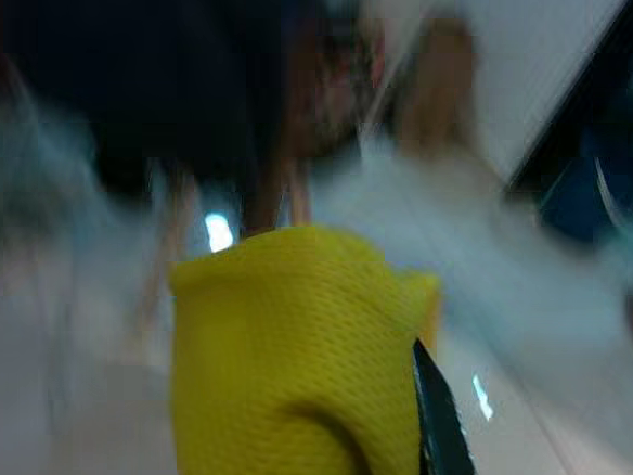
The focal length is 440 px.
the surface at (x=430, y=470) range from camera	2.4 inches
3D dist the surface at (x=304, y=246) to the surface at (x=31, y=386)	40.1 inches
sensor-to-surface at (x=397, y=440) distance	2.4 inches
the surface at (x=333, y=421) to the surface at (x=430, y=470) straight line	0.6 inches
